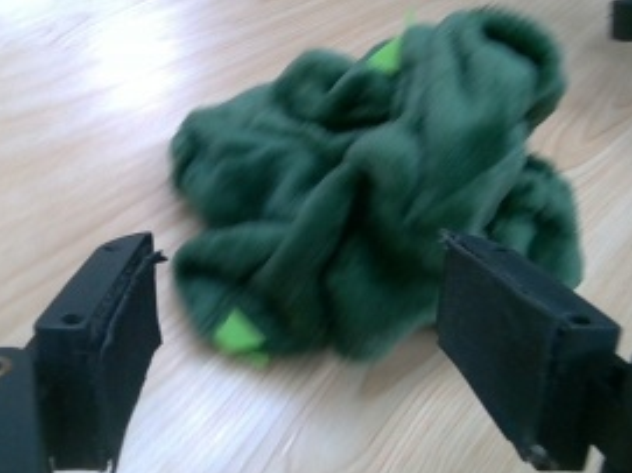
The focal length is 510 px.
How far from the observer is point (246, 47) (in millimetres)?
318

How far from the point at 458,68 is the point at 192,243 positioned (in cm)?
11.0

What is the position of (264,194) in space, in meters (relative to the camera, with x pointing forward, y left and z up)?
(0.205, 0.021, 0.017)

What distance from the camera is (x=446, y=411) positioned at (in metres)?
0.197

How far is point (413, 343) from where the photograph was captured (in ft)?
0.694

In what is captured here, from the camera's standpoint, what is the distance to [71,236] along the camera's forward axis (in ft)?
0.688

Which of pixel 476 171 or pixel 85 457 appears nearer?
pixel 85 457

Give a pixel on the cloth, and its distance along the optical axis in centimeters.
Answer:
[369,194], 16.1 centimeters

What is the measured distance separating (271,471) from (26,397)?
131 millimetres

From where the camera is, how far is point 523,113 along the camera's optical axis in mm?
166

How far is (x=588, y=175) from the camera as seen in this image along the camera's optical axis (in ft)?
0.983

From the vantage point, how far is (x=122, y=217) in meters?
0.221

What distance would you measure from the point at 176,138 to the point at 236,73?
9.4 cm

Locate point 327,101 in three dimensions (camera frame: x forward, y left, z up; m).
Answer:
(0.209, -0.004, 0.055)

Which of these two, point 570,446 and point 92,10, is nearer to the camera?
point 570,446

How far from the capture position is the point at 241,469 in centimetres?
16.8

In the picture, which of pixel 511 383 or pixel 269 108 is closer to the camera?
pixel 511 383

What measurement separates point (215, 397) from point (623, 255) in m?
0.209
